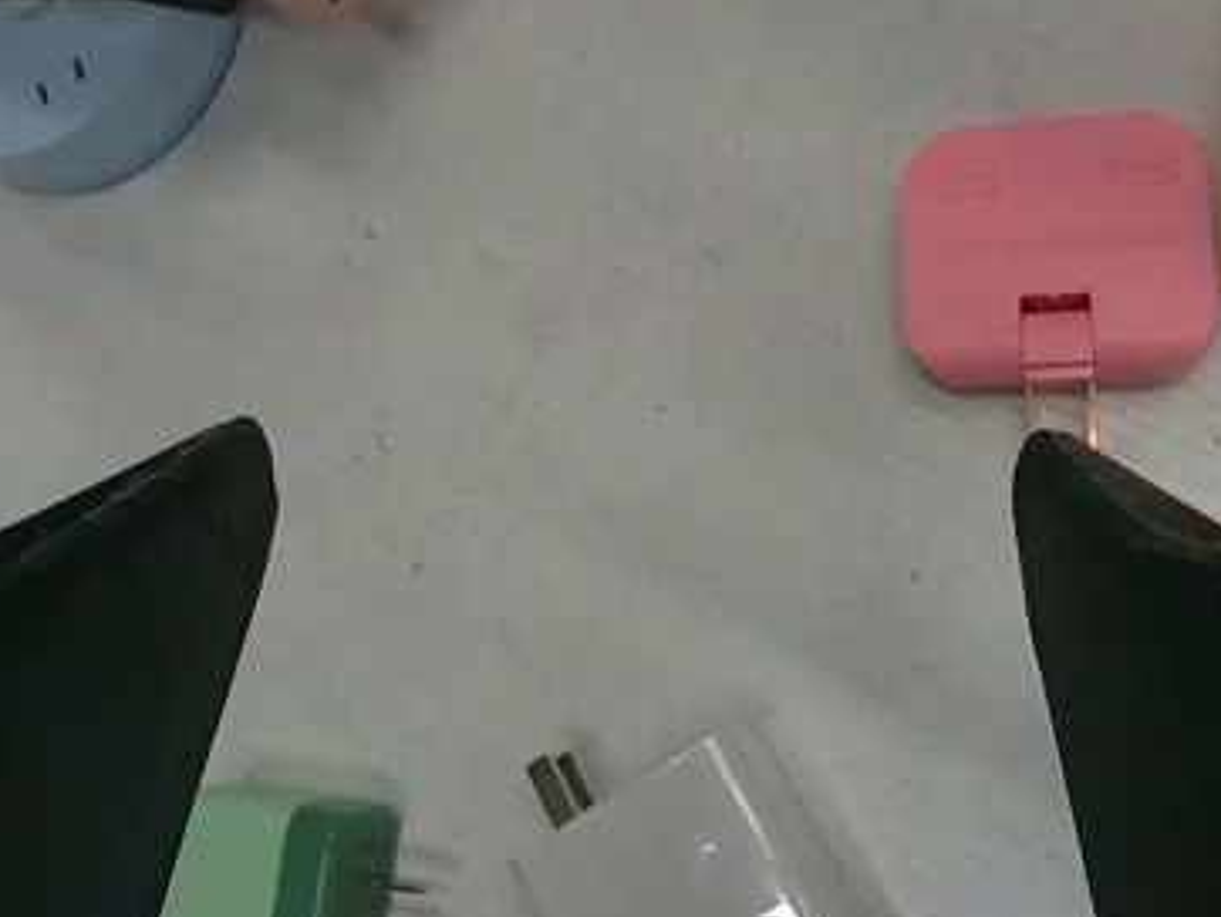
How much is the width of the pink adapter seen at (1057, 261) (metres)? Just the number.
0.064
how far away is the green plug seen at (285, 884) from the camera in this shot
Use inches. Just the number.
11.2
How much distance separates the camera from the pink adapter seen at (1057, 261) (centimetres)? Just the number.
27.8
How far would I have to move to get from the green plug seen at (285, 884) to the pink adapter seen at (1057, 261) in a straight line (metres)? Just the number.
0.214
